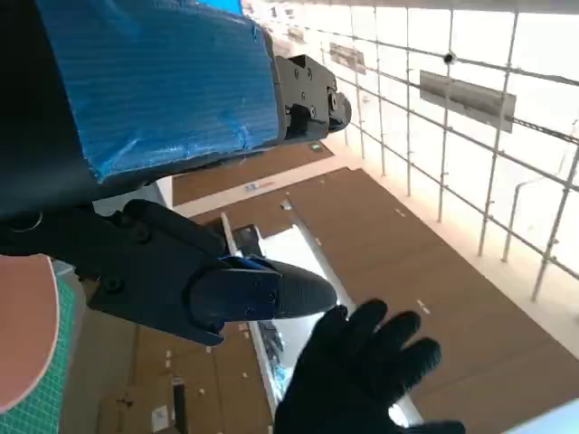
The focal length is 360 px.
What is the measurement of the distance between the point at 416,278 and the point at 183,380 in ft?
5.499

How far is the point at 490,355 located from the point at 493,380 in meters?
0.148

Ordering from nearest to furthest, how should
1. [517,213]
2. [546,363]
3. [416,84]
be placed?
[546,363] → [517,213] → [416,84]

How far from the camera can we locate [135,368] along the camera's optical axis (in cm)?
225.3

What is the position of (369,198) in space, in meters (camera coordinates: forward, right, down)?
(3.435, 0.787, -0.202)

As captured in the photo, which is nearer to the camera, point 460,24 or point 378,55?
point 460,24

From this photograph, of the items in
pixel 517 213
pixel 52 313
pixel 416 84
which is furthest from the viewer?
pixel 416 84

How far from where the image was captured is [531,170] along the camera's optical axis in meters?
2.400

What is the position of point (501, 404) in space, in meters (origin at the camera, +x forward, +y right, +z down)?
(1.723, 1.047, 0.910)

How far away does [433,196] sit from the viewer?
135.44 inches

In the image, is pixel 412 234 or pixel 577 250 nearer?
pixel 577 250

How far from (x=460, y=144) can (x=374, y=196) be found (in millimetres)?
879

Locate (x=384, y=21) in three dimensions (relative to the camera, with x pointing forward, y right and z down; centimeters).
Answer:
(347.2, 94.5, -195.6)

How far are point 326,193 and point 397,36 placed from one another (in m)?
1.634

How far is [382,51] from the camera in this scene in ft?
11.963

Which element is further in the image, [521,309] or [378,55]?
[378,55]

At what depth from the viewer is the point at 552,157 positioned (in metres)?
2.233

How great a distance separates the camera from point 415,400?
71.59 inches

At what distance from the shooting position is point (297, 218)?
11.166 ft

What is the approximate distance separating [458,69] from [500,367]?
7.071 ft

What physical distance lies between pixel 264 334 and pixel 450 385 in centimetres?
128.7

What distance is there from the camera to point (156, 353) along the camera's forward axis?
2.323 metres

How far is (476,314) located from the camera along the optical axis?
7.102 feet
